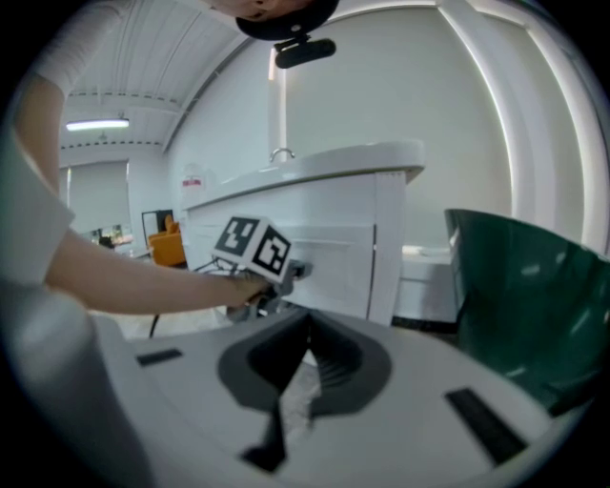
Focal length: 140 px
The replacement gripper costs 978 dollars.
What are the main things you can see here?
Gripper, person's arm, marker cube, white counter, green chair-like object, orange chair

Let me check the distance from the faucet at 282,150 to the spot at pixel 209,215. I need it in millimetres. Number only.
509

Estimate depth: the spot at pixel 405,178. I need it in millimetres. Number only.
203

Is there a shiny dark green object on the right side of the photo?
Yes, a shiny dark green object is on the right.

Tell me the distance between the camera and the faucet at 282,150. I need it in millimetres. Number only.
703

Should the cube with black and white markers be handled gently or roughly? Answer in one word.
Gently

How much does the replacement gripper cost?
The replacement gripper costs 978 dollars.

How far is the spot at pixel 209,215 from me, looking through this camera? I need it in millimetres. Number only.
510

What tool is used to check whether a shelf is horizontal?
A spirit level

